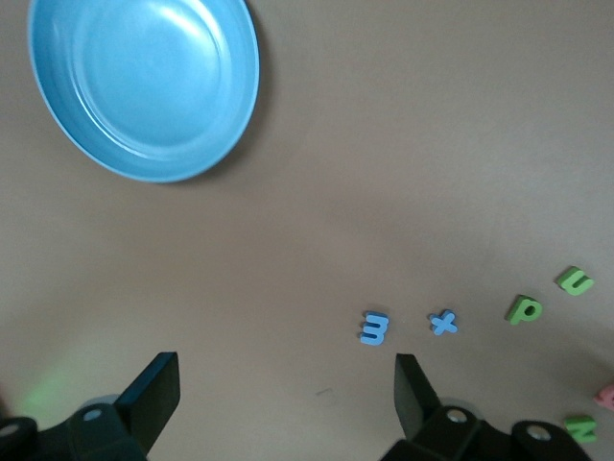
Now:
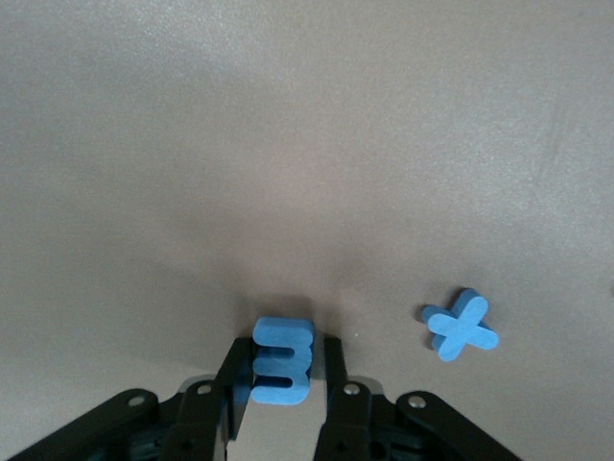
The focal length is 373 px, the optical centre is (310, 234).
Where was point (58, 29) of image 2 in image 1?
[316, 208]
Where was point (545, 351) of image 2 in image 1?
[475, 335]
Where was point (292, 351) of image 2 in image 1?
[378, 325]
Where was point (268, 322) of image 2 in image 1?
[371, 313]
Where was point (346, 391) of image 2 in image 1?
on the gripper
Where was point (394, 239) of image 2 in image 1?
[423, 289]
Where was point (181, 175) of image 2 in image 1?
[349, 259]
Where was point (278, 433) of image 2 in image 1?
[366, 356]
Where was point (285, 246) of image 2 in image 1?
[382, 287]
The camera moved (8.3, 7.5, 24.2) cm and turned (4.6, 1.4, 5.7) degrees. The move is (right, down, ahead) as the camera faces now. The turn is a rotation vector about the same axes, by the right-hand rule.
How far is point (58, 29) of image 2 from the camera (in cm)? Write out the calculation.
Match in image 1: (316, 208)
Lens distortion: small
Without the rotation = (316, 208) rotated by (-4.6, -1.4, -5.7) degrees = (306, 238)
Shift in x = 306 - 58 = 248 px
Pixels from centre = 306 - 310 = -4 px
Depth = (focal length · move right - pixels from centre · move ahead) / shift = (373 · 8.3 - (-4) · 24.2) / 248 = (3095.9 - (-96.8)) / 248 = 3192.7 / 248 = 12.9 cm
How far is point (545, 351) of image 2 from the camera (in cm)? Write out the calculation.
Match in image 1: (475, 335)
Lens distortion: small
Without the rotation = (475, 335) rotated by (-4.6, -1.4, -5.7) degrees = (479, 350)
Shift in x = 479 - 545 = -66 px
Pixels from centre = 479 - 310 = 169 px
Depth = (focal length · move right - pixels from centre · move ahead) / shift = (373 · 8.3 - 169 · 24.2) / (-66) = (3095.9 - 4089.8) / (-66) = -993.9 / (-66) = 15.1 cm
